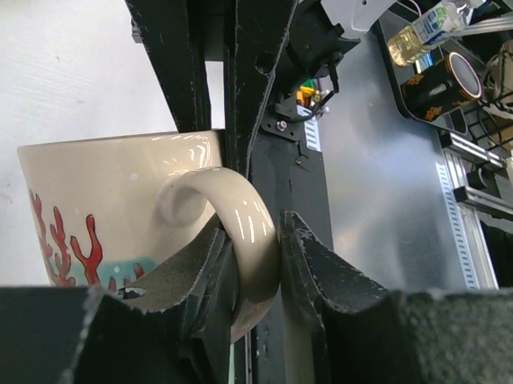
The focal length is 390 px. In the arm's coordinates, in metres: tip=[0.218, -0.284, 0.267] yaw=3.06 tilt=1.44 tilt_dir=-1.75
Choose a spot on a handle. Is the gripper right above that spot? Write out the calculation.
Handle: at (216, 185)
Where the gripper would land: (88, 318)
Offset right in the picture ≈ -0.025 m (as if seen from straight overhead; perspective puts the point's pixel right of the landing spot)
Offset up in the picture ≈ 0.002 m
Picture right, in the arm's axes = (cos(yaw), sin(yaw)) = (cos(3.06), sin(3.06)) = (-0.997, 0.082)
Picture up, in the arm's axes = (-sin(yaw), cos(yaw)) = (-0.082, -0.997)
Move = offset right × picture right + offset up × picture up = -0.025 × (-0.997, 0.082) + 0.002 × (-0.082, -0.997) = (0.025, -0.004) m
Goal = tip + move = (0.218, -0.284) + (0.025, -0.004) = (0.243, -0.288) m
Length of the move = √(0.025² + (-0.004)²) = 0.025 m
Lined up (within 0.02 m)? 0.025 ≥ 0.02, so no
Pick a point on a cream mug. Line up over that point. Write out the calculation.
Cream mug: at (129, 192)
Where the gripper would land: (88, 318)
Offset right in the picture ≈ -0.044 m (as if seen from straight overhead; perspective puts the point's pixel right of the landing spot)
Offset up in the picture ≈ 0.007 m
Picture right, in the arm's axes = (cos(yaw), sin(yaw)) = (cos(3.06), sin(3.06)) = (-0.997, 0.082)
Picture up, in the arm's axes = (-sin(yaw), cos(yaw)) = (-0.082, -0.997)
Move = offset right × picture right + offset up × picture up = -0.044 × (-0.997, 0.082) + 0.007 × (-0.082, -0.997) = (0.043, -0.011) m
Goal = tip + move = (0.218, -0.284) + (0.043, -0.011) = (0.261, -0.295) m
Length of the move = √(0.043² + (-0.011)²) = 0.044 m
Lined up to begin with (within 0.02 m)? 0.044 ≥ 0.02, so no
